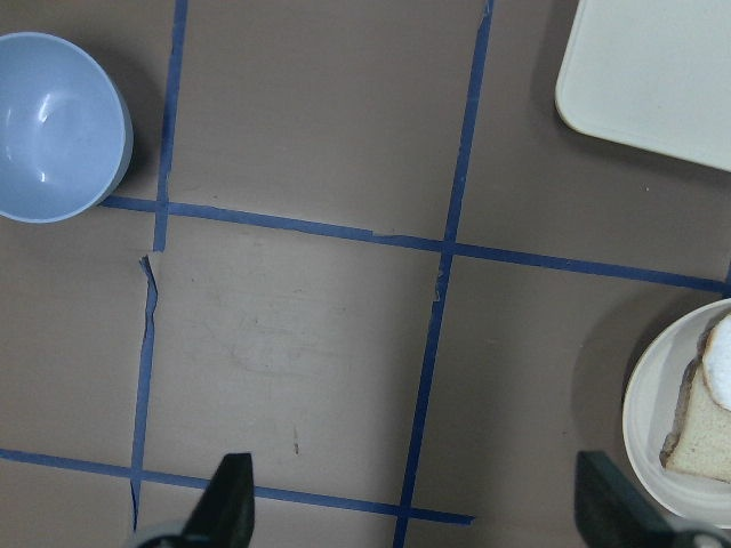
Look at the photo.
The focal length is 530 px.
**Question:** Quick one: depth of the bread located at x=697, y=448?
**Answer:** about 17.4 inches

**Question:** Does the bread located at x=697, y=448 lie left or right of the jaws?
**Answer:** right

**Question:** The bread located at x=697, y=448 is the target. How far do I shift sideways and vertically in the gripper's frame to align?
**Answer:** right 10.3 inches; down 4.6 inches

